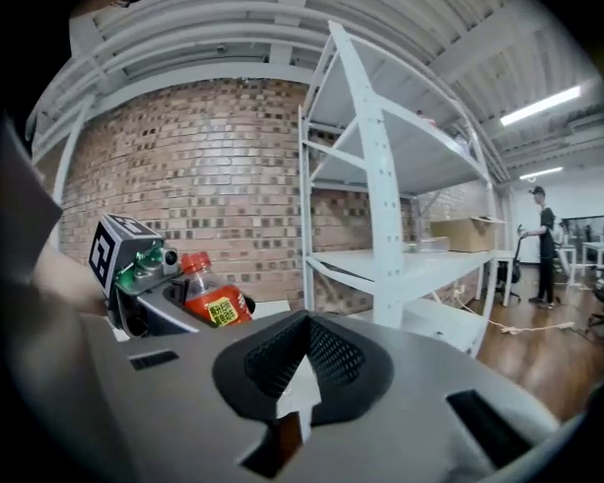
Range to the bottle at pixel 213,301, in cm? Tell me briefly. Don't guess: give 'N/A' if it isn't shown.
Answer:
The bottle at pixel 213,301 sits about 11.7 cm away.
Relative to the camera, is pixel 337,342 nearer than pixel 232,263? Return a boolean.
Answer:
true
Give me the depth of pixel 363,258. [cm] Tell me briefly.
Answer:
56.8 cm.
